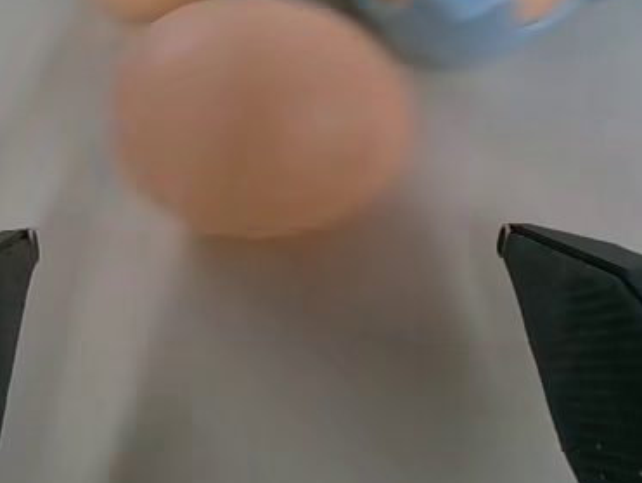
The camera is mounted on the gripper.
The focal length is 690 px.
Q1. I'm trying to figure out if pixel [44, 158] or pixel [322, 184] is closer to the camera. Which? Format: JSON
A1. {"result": "pixel [322, 184]"}

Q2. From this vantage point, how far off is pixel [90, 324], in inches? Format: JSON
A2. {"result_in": 4.9}

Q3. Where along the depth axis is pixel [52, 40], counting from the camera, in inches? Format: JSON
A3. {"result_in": 6.8}

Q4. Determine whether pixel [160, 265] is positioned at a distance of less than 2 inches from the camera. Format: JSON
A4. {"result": false}

